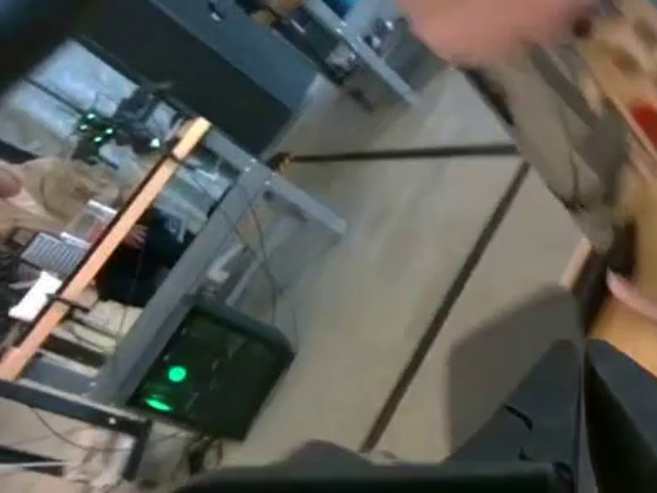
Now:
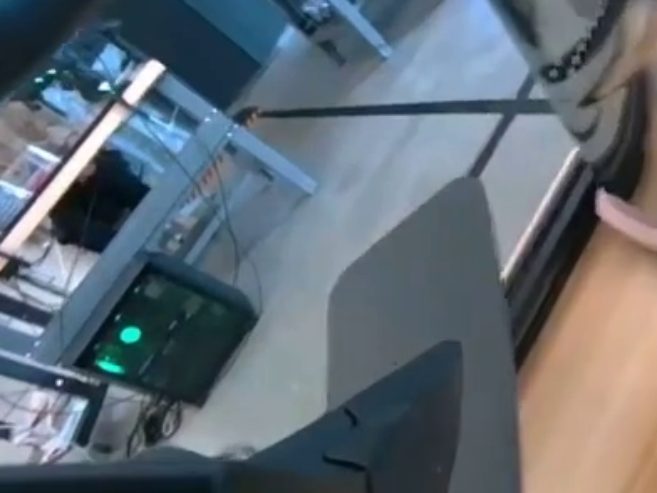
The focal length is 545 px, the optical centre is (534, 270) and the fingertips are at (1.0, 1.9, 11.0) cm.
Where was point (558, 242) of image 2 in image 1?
[585, 302]
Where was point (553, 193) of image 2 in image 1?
[576, 270]
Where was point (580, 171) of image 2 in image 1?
[593, 257]
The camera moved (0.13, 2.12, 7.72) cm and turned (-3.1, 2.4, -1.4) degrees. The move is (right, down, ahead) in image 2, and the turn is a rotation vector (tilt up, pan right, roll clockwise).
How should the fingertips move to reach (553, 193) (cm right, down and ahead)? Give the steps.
Match in image 1: (576, 270)
Lens distortion: small
Without the rotation = (576, 270) rotated by (3.1, -2.4, 1.4) degrees = (553, 241)
Shift in y = 241 − 193 = 48 px
Pixels from centre = 241 − 270 = -29 px
Depth = (focal length × move down − pixels from centre × move ahead) ÷ shift = (545 × 2.12 − (-29) × 7.72) ÷ 48 = (1155.4 − (-223.88)) ÷ 48 = 1379.28 ÷ 48 = 28.7 cm
Right of the camera = (x − centre x) × depth ÷ focal length = (553 − 534) × 28.7 ÷ 545 = 1.0 cm
Down from the camera = (y − centre y) × depth ÷ focal length = (193 − 270) × 28.7 ÷ 545 = -4.1 cm
From the fingertips = (right, down, depth) − fingertips = (1.0, -4.1, 28.7) − (1.0, 1.9, 11.0) = (0.0, -6.0, 17.7) cm
Between the fingers? no
